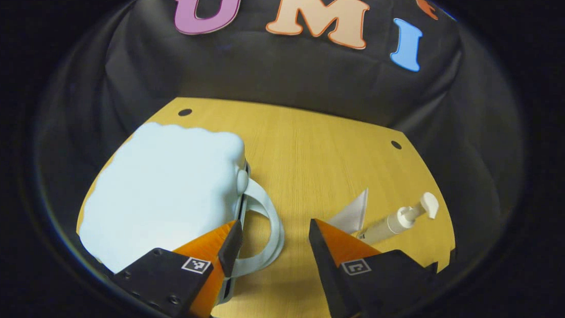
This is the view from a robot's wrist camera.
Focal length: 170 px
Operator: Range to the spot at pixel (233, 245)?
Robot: Close to 10.8 cm.
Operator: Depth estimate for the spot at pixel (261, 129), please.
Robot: Roughly 48.8 cm from the viewpoint.
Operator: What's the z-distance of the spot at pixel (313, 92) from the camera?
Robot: Its depth is about 54.6 cm.
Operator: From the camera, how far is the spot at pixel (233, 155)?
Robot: Looks like 20.2 cm.
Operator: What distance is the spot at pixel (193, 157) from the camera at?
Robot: 18.0 cm or so.
